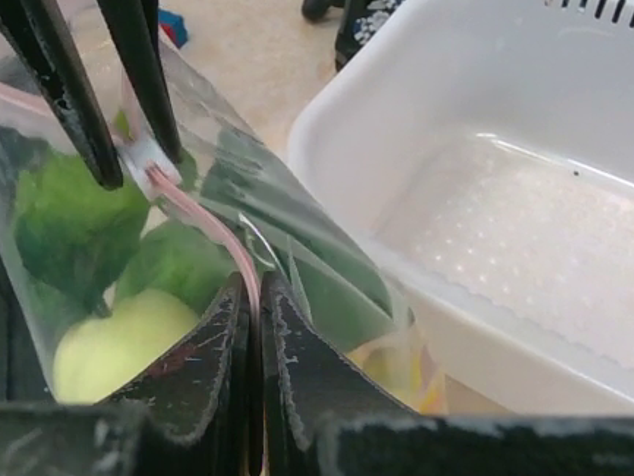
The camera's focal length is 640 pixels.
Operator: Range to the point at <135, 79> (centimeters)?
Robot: 13 centimeters
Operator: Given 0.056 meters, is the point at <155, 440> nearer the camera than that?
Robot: Yes
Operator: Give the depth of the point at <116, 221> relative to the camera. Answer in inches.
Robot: 6 inches
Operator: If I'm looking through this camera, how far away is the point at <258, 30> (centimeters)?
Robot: 67 centimeters
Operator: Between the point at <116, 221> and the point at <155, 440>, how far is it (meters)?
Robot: 0.12 meters
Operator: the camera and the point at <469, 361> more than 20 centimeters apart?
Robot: Yes
